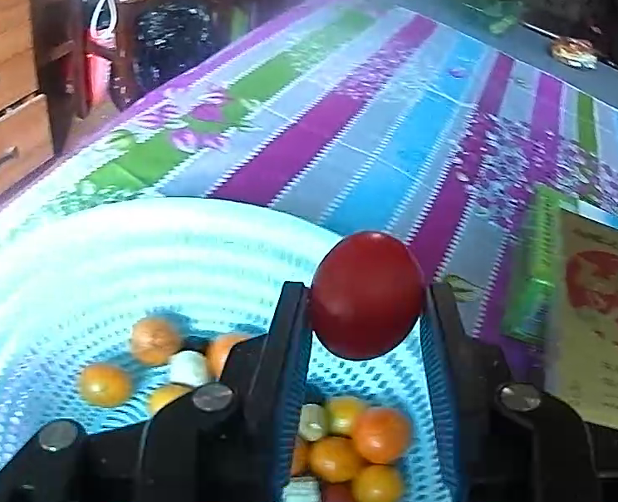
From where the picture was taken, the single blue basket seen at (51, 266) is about 32 centimetres away.
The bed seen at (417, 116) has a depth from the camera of 73 centimetres.
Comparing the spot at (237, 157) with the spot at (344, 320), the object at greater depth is the spot at (237, 157).
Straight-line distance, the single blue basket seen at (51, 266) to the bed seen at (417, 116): 57 centimetres.
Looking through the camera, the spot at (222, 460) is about 7 centimetres away.
